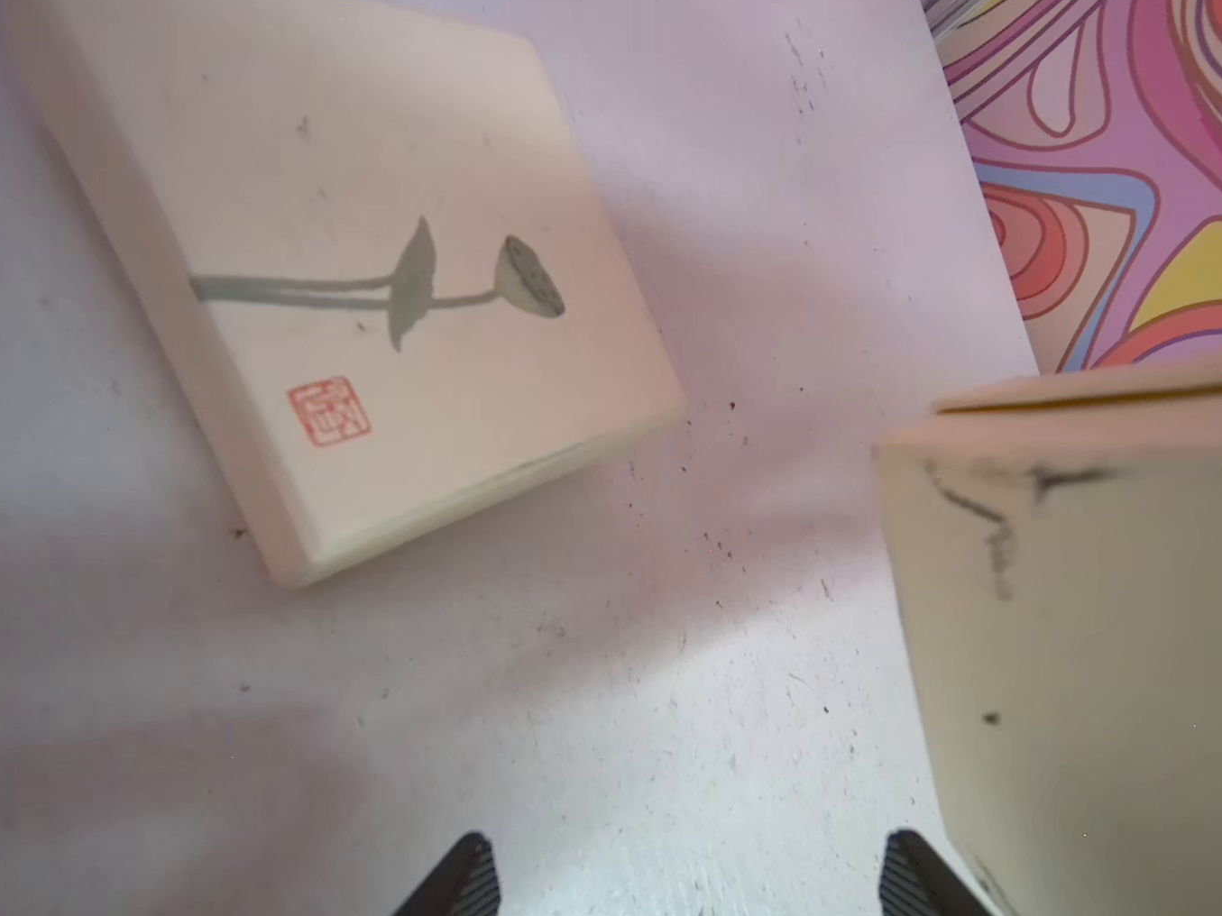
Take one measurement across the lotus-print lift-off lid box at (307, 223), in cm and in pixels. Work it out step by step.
True size ≈ 9.1 cm
Edges: (140, 298), (561, 111)
Size in pixels = sqrt((561 - 140)^2 + (298 - 111)^2) = 461 px
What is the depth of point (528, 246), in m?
0.12
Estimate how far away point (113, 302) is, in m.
0.10
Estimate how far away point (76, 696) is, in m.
0.09
